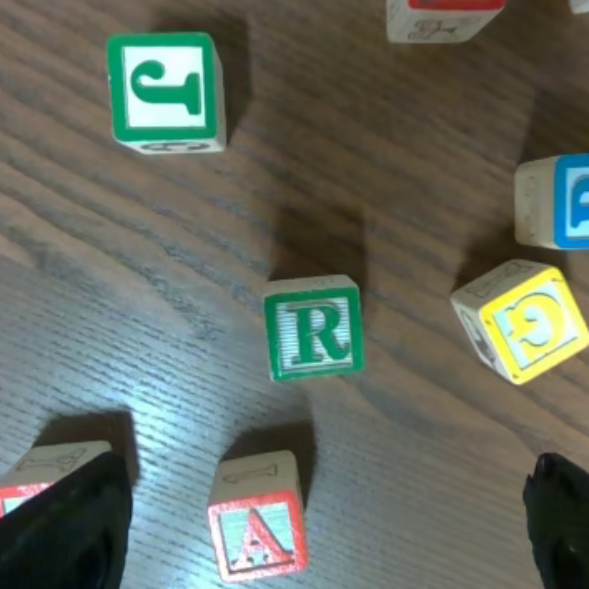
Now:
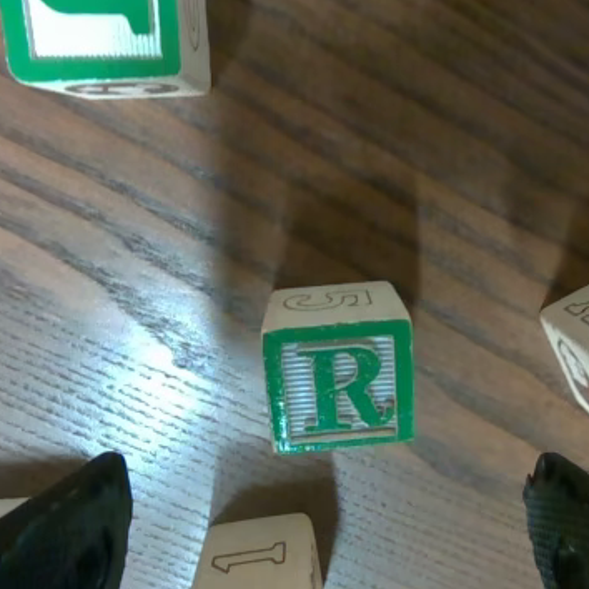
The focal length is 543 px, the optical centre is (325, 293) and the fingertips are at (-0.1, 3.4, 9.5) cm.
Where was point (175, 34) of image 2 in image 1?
[213, 114]
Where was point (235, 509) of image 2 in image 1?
[238, 448]
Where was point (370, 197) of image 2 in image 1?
[332, 217]
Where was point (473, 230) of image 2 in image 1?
[401, 239]
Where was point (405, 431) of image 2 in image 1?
[357, 364]
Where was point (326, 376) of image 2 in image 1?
[305, 327]
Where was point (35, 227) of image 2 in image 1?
[103, 239]
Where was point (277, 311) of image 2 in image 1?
[271, 289]
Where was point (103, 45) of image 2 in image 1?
[170, 120]
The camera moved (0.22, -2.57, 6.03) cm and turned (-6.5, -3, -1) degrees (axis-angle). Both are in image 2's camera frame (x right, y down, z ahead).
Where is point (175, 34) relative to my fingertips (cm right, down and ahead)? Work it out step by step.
Same point in image 1: (213, 114)
Lens distortion: small
Corrected for the turn = (213, 114) rotated by (6.5, 3, 1) degrees = (242, 43)
Disparity in x = 242 - 175 = 67 px
Pixels from centre = 242 - 325 = -83 px
Depth = (focal length * move right - pixels from centre * move ahead) / disparity = (543 * 0.22 - (-83) * 6.03) / 67 = (119.46 - (-500.49)) / 67 = 619.95 / 67 = 9.3 cm
Right of the camera = (x - centre x) * depth / focal length = (175 - 325) * 9.3 / 543 = -2.6 cm
Down from the camera = (y - centre y) * depth / focal length = (34 - 293) * 9.3 / 543 = -4.4 cm
From the fingertips = (right, down, depth) - fingertips = (-2.6, -4.4, 9.3) - (-0.1, 3.4, 9.5) = (-2.5, -7.8, -0.2) cm
If I closed now, would that point be between the fingertips? no
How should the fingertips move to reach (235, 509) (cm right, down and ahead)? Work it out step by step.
Same point in image 1: (238, 448)
Lens distortion: small
Corrected for the turn = (238, 448) rotated by (6.5, 3, 1) degrees = (267, 381)
Disparity in y = 381 - 509 = -128 px
Pixels from centre = 381 - 293 = 88 px
Depth = (focal length * move down - pixels from centre * move ahead) / disparity = (543 * (-2.57) - 88 * 6.03) / (-128) = (-1395.51 - 530.64) / (-128) = -1926.15 / (-128) = 15.0 cm
Right of the camera = (x - centre x) * depth / focal length = (235 - 325) * 15.0 / 543 = -2.5 cm
Down from the camera = (y - centre y) * depth / focal length = (509 - 293) * 15.0 / 543 = 6.0 cm
From the fingertips = (right, down, depth) - fingertips = (-2.5, 6.0, 15.0) - (-0.1, 3.4, 9.5) = (-2.4, 2.6, 5.5) cm
If I closed now, would that point be between the fingertips? no
